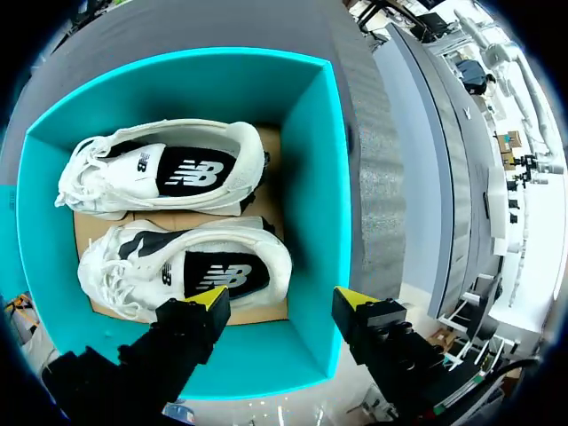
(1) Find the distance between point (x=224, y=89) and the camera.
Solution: Approximately 5.5 in
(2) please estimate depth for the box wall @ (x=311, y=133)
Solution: Approximately 6.1 in
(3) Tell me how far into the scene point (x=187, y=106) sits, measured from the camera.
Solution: Approximately 6.2 in
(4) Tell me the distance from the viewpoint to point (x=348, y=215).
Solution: Approximately 4.9 in
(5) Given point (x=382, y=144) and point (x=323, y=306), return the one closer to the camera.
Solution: Point (x=323, y=306)
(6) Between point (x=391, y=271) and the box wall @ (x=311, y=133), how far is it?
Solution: Approximately 12.5 in
